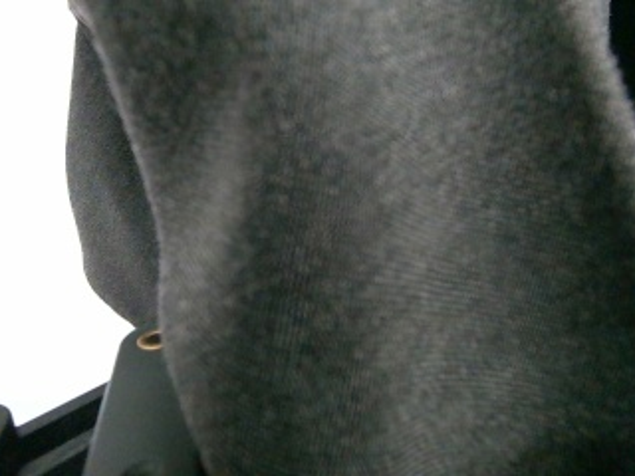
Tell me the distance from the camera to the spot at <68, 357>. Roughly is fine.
6 inches
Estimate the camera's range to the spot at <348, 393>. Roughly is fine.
2 inches
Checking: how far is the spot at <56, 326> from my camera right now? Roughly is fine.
6 inches
